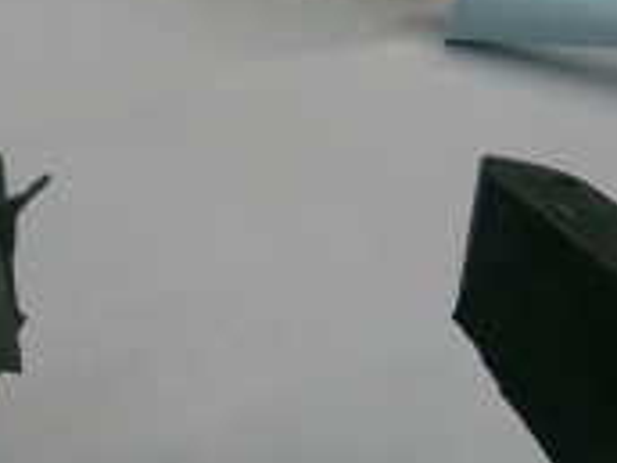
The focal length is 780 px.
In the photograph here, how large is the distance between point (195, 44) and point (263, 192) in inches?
3.42

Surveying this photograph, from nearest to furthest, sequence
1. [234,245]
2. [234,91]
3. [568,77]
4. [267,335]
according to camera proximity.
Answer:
[267,335] < [234,245] < [234,91] < [568,77]

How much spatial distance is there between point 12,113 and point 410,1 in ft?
0.612

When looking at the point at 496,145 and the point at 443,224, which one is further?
the point at 496,145

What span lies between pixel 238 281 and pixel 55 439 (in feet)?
0.206

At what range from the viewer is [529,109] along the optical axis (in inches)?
11.48

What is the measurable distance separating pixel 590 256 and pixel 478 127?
0.193m

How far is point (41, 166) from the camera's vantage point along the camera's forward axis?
0.214 metres

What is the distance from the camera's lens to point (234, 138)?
24.2 cm

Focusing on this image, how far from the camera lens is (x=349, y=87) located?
280 millimetres

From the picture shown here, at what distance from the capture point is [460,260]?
21.9 centimetres

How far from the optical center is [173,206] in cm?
21.1

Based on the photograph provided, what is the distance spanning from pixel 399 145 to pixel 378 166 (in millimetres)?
16

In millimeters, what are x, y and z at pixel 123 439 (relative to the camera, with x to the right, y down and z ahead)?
(-37, 42, 153)

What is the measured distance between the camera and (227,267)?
197 mm

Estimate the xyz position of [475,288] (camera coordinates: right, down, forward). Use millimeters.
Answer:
(22, 8, 110)

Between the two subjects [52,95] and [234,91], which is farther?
[234,91]

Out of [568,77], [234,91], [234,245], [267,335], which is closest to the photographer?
[267,335]

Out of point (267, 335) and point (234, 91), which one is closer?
point (267, 335)

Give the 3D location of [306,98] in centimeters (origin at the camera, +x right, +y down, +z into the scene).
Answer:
(-0.2, -4.5, 26.9)

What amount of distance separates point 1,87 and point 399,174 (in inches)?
5.05

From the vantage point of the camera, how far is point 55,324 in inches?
6.74

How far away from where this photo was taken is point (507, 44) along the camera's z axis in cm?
31.8
